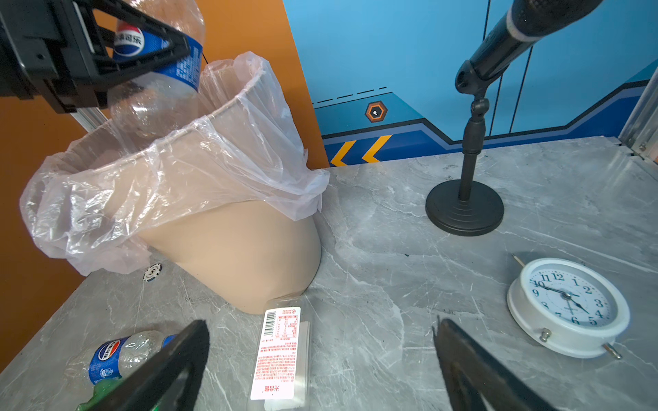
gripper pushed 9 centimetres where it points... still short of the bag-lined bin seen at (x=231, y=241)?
yep

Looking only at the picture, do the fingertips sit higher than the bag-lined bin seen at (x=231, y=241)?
nope

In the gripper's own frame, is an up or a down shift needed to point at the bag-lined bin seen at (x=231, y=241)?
down

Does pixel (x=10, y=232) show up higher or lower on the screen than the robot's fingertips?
higher

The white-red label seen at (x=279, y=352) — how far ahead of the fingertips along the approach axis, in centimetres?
11.0 centimetres

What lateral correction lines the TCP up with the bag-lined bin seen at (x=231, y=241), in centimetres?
left: 9.4 centimetres

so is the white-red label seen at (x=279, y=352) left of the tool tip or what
yep

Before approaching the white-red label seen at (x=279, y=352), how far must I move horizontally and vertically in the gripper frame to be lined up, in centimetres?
left: 4.7 centimetres, down: 19.3 centimetres

